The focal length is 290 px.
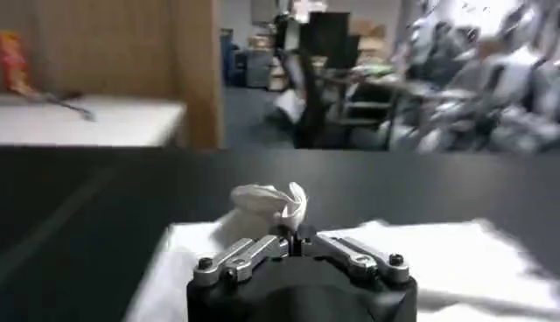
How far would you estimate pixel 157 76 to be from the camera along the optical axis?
131.7cm

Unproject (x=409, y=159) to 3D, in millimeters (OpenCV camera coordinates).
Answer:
(288, -3, 629)

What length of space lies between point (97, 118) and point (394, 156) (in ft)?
2.679

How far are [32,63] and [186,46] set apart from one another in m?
0.629

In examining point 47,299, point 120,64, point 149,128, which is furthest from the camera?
point 120,64

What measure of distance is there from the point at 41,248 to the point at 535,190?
0.758 m

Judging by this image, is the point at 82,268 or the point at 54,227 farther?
the point at 54,227

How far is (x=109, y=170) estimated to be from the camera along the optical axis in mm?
515

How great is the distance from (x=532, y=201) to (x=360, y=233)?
0.337 meters

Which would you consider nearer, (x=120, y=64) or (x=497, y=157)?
(x=497, y=157)

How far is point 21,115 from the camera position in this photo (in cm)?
80.8

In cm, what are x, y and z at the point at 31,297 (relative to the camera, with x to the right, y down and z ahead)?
(-23.0, 12.7, 26.9)

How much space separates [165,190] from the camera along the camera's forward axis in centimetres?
46.5

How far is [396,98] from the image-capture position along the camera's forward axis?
246.4cm

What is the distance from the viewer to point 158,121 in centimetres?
85.2

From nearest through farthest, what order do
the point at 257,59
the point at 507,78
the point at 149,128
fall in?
1. the point at 149,128
2. the point at 507,78
3. the point at 257,59

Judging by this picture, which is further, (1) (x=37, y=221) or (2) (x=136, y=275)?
(1) (x=37, y=221)

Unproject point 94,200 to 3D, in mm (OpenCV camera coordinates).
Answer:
(-270, 59, 423)

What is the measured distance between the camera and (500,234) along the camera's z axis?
0.394 metres

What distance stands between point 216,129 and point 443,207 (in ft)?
2.727

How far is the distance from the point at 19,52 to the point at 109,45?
29.9cm

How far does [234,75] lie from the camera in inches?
252.51

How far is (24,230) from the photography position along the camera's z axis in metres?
0.353
